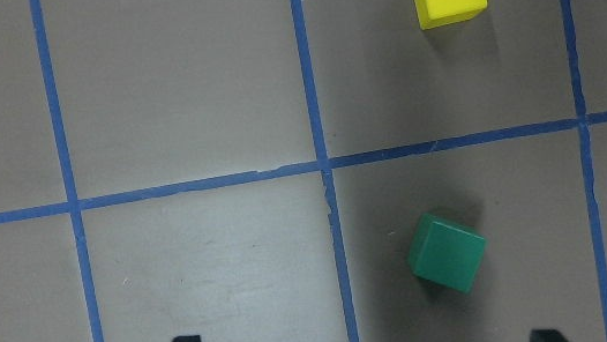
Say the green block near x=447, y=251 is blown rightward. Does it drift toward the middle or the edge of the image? the edge
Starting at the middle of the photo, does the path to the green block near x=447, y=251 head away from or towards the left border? away from
